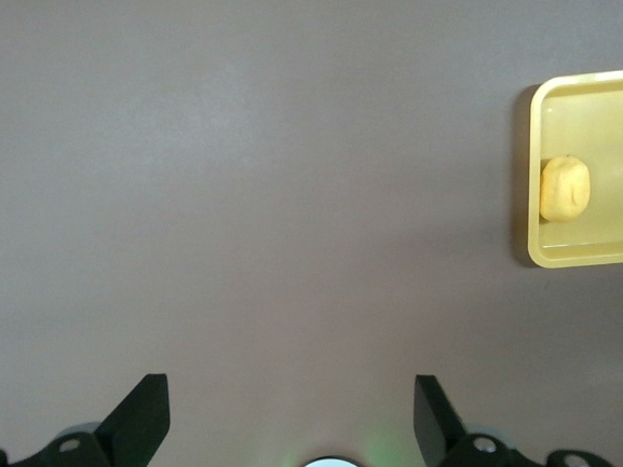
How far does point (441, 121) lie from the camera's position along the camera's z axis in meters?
0.588

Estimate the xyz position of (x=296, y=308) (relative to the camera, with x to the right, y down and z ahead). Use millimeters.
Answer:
(-23, 119, 656)

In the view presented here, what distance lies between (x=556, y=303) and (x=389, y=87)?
409mm

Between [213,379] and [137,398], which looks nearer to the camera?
[137,398]

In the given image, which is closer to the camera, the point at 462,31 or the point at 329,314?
the point at 462,31

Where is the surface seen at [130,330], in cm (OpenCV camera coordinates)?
(-29.7, 16.0, 68.5)

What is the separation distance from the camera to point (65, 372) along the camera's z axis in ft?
2.328

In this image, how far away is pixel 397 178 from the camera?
1.992ft

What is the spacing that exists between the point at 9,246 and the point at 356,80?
23.64 inches

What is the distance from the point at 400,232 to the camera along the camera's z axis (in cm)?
62.2

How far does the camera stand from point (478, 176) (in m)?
0.599

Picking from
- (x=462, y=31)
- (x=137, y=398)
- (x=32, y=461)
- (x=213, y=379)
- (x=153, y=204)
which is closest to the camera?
(x=32, y=461)

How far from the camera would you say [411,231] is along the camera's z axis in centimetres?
62.0

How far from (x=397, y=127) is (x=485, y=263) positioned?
0.241 metres

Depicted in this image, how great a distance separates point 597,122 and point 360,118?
0.332 m

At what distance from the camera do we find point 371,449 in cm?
69.5

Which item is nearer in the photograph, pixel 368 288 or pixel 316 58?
pixel 316 58

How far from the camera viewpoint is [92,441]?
10.6 centimetres

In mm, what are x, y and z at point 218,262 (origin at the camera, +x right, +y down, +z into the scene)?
(-143, 45, 650)

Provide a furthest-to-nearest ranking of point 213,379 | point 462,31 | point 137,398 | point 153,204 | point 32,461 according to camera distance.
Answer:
point 213,379 → point 153,204 → point 462,31 → point 137,398 → point 32,461

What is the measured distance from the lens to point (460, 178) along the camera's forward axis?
23.67 inches

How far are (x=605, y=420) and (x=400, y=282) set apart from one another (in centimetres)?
40.7

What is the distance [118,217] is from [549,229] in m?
0.649
